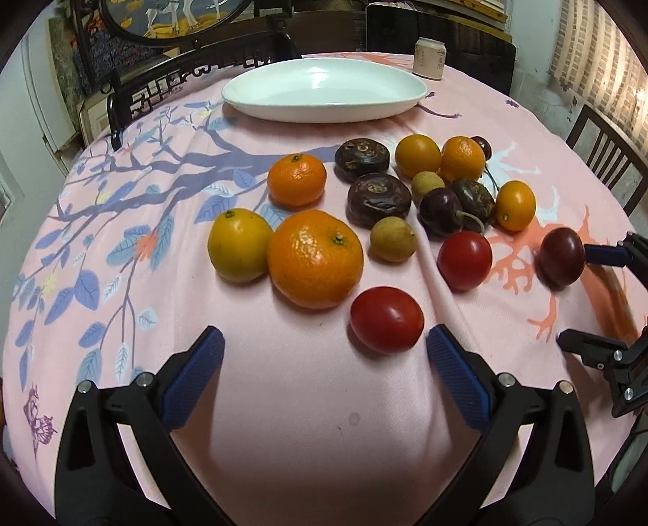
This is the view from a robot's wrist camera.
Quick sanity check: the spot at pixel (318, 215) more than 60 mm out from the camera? Yes.
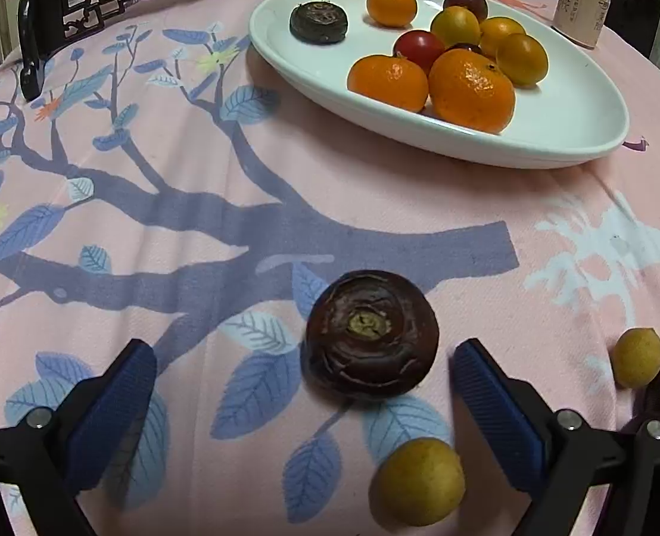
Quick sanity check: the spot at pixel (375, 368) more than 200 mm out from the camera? No.
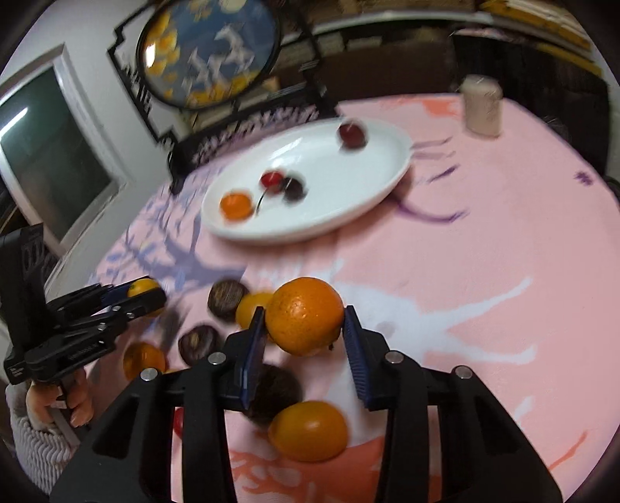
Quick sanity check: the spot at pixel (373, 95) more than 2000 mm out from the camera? No.
